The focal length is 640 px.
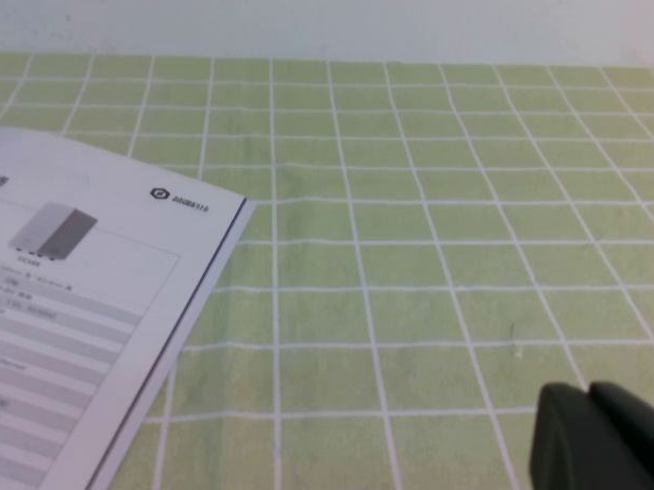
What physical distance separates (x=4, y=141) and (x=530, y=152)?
37.2 centimetres

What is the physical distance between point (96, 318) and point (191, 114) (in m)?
0.22

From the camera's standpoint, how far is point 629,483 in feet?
0.27

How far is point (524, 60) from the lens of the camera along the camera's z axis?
1.927 ft

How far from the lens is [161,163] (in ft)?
1.45

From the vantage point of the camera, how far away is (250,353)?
0.31 m

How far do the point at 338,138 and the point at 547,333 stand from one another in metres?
0.22

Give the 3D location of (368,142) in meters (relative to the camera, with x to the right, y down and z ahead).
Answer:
(0.031, -0.076, 0.479)

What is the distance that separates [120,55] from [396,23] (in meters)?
0.24

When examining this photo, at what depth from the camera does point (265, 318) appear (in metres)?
0.33

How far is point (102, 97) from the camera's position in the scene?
0.51 meters

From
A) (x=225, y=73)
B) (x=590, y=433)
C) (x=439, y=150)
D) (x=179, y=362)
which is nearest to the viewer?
(x=590, y=433)

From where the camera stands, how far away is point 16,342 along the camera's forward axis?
306 mm

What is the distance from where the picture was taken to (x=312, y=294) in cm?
34.9

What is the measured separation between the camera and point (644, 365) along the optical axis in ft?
1.09

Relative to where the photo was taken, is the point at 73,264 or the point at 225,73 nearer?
the point at 73,264

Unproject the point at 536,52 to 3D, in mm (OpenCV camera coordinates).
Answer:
(187, -172, 583)

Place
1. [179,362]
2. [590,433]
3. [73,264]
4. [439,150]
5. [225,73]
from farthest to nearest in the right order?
[225,73] → [439,150] → [73,264] → [179,362] → [590,433]

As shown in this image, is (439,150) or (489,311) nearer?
(489,311)

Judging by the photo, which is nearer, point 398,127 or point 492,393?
point 492,393

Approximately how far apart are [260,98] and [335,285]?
22.6cm

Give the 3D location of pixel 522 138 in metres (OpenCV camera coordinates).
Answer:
(0.150, -0.081, 0.498)

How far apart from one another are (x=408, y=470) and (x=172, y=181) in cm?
24.1
